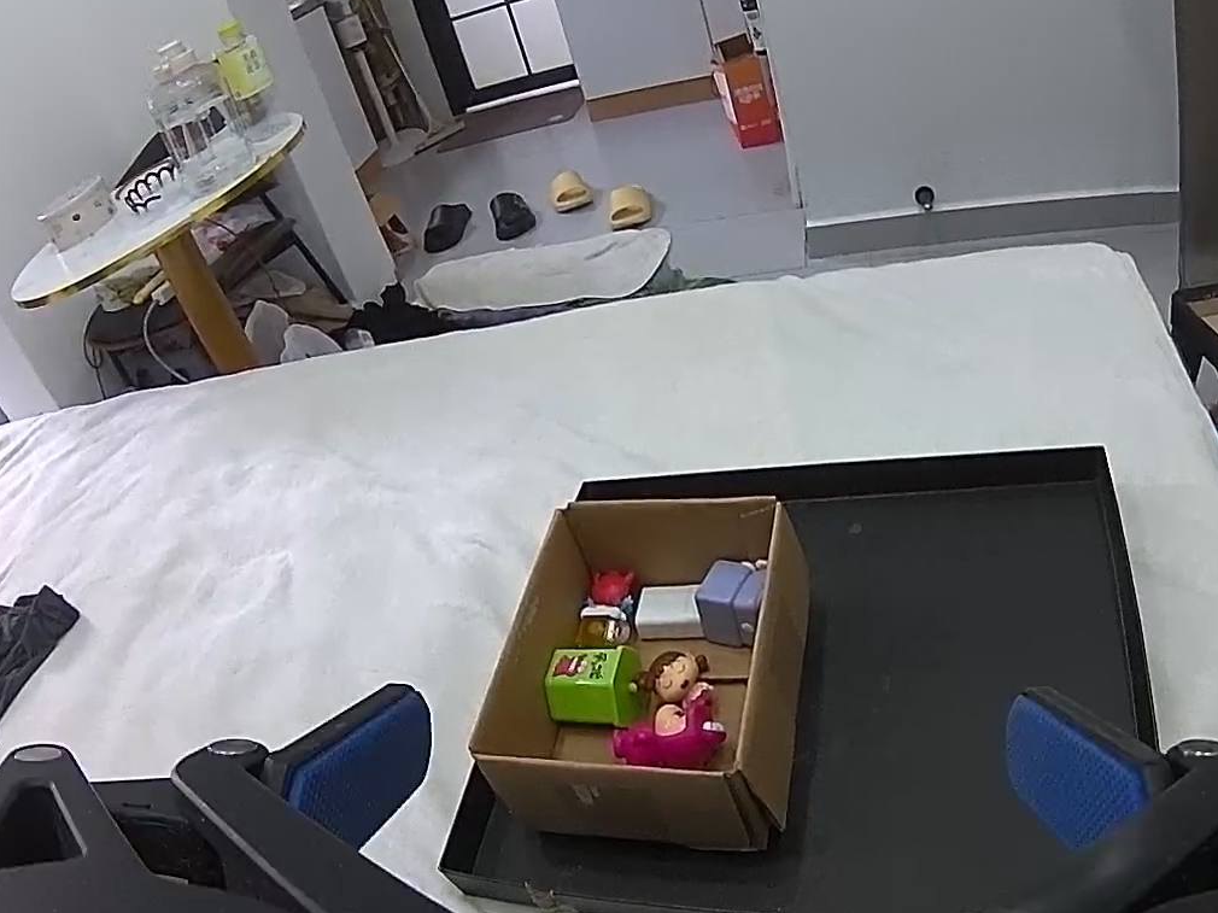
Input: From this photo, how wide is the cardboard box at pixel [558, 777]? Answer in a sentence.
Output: The cardboard box at pixel [558, 777] is roughly 162 mm across.
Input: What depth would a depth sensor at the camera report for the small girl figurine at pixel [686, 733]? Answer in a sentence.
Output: In this image, the depth of the small girl figurine at pixel [686, 733] is roughly 453 mm.
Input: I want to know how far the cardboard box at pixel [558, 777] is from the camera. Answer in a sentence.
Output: In camera coordinates, the cardboard box at pixel [558, 777] has a depth of 404 mm.
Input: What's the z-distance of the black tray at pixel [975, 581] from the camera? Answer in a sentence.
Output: From the lens, the black tray at pixel [975, 581] is about 540 mm away.
